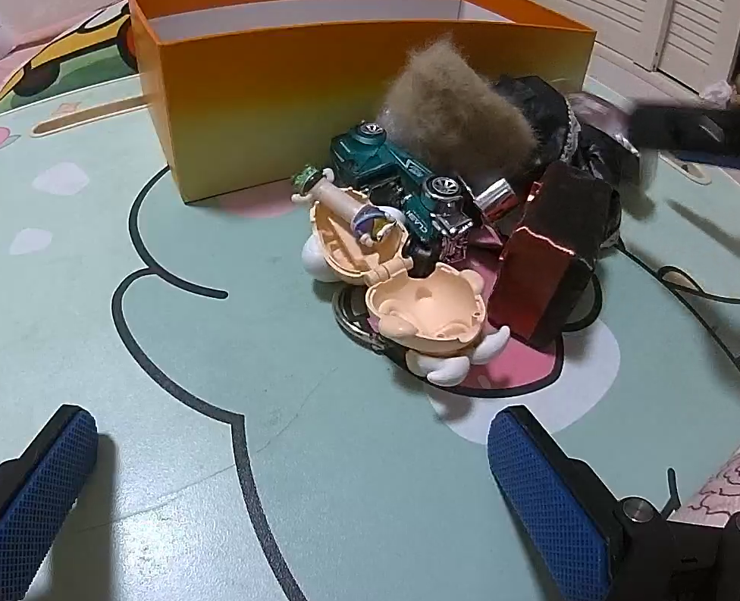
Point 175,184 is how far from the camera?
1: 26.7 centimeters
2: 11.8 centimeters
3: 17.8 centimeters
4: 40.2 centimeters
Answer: 3
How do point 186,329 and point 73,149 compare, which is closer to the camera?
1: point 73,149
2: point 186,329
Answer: 2
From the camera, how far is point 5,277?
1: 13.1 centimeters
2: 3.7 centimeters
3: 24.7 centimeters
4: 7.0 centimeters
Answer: 1
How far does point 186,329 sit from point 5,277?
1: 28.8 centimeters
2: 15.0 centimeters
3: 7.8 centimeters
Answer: 3
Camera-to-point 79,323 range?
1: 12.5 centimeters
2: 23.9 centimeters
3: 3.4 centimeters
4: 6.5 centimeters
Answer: 1
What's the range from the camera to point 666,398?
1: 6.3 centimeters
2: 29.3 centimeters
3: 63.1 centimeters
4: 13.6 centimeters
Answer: 4
